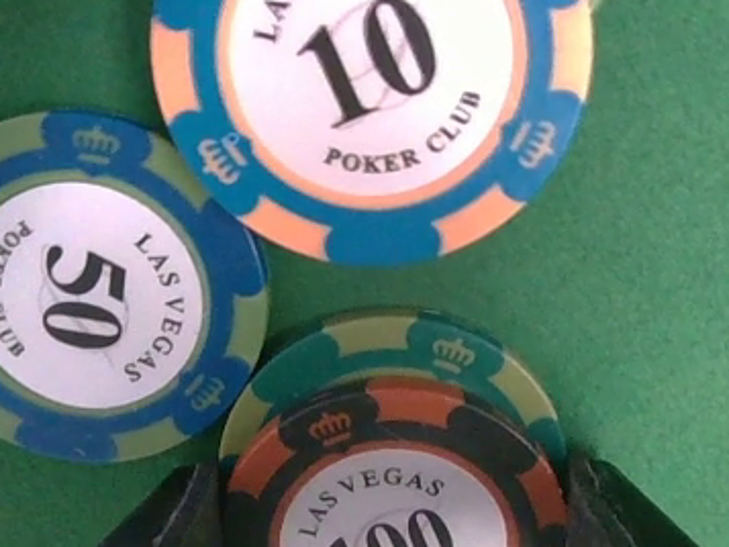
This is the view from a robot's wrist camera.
Input: Along the viewing direction, how far away is the surface at <683, 164>? Tell me briefly.
Output: Estimated at 0.084 meters.
Input: Along the viewing direction, how far away is the surface at <143, 237>? Tell me briefly.
Output: Estimated at 0.084 meters.
Input: Along the viewing direction, how far away is the surface at <678, 162>? Tell me briefly.
Output: Estimated at 0.084 meters.
